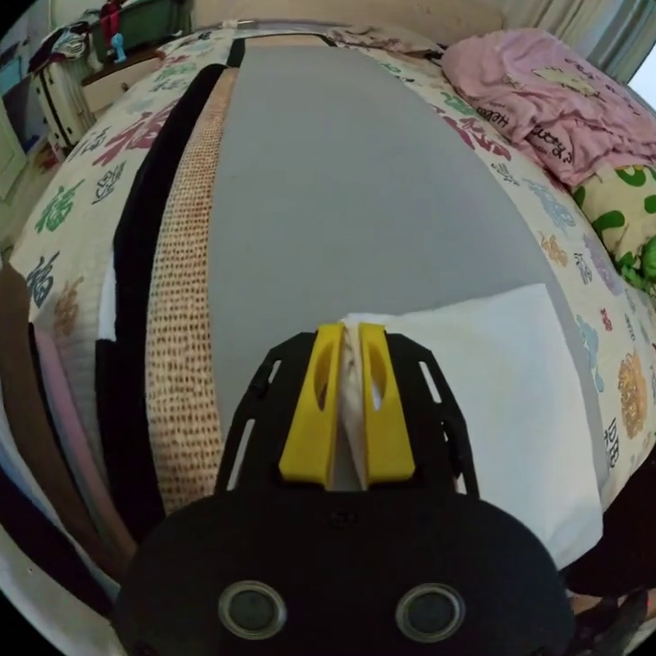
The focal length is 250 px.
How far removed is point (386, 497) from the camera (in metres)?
0.05

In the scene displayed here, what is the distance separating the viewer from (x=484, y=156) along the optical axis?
0.47 m

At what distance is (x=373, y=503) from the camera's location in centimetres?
4.9

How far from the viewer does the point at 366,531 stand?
0.143 ft

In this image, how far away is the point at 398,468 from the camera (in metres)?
0.06

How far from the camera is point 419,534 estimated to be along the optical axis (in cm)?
4.1

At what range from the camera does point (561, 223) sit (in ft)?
1.49

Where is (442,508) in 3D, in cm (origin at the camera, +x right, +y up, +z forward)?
(2.6, -4.2, 4.6)

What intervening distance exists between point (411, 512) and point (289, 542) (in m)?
0.03

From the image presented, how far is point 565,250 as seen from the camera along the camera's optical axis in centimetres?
40.9

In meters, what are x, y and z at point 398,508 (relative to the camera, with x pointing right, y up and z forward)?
(0.015, -0.041, 0.047)

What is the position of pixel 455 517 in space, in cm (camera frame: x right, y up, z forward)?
(2.8, -4.4, 4.3)

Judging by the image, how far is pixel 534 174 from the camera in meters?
0.53
